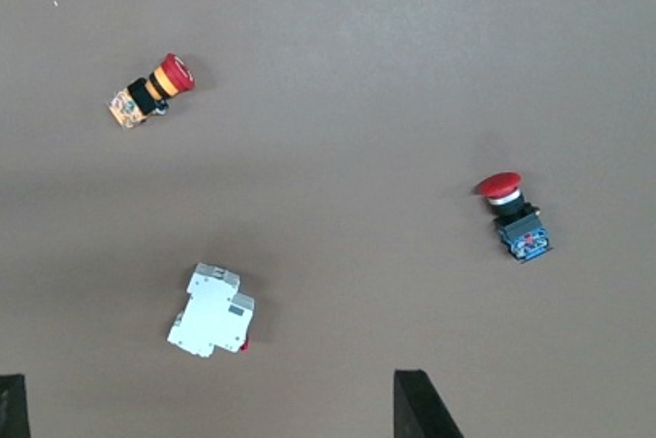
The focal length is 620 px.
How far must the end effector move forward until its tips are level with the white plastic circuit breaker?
Roughly 40.8 centimetres.

